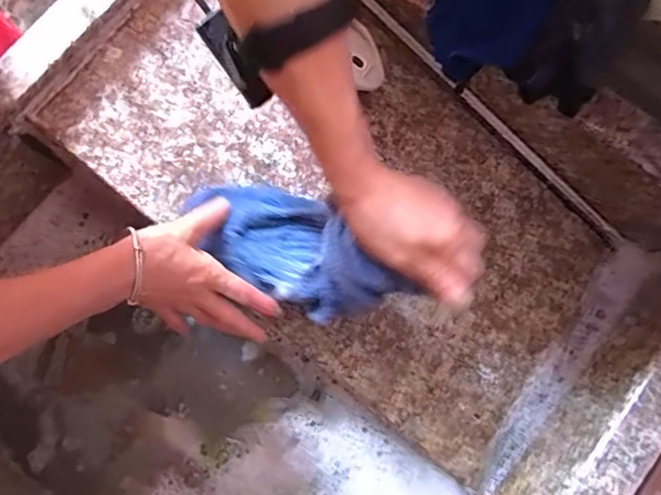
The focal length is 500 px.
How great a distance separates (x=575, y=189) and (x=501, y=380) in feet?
0.700

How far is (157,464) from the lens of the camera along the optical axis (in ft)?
1.648

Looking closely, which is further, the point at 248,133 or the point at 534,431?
the point at 534,431

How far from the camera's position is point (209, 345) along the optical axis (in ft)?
1.739

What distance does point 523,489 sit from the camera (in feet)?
1.527

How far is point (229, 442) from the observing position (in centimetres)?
51.1

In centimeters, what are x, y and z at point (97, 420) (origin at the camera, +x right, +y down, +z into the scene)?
(-24.4, 18.1, 50.6)

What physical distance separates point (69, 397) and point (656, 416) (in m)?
0.529

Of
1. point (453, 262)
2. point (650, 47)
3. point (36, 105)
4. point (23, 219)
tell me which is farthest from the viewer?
point (23, 219)

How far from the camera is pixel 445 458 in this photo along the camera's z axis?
1.650ft

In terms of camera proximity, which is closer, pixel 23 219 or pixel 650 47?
pixel 650 47

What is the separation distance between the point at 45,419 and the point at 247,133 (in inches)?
14.25

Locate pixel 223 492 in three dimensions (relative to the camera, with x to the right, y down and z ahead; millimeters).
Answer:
(-109, 248, 498)

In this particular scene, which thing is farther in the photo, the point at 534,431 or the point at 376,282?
the point at 534,431

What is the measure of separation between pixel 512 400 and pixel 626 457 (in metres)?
0.141

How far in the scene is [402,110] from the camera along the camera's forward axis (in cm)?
50.8

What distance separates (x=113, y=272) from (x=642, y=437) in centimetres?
40.7

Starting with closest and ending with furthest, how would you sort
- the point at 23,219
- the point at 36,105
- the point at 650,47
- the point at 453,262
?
the point at 453,262 → the point at 36,105 → the point at 650,47 → the point at 23,219

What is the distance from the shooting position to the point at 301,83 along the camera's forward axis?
0.993 feet

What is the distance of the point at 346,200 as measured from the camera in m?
0.343

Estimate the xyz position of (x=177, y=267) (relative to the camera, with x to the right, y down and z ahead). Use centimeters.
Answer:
(-12.2, 1.6, 38.8)

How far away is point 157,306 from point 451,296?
24.7cm

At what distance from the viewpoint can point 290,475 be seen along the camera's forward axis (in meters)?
0.509
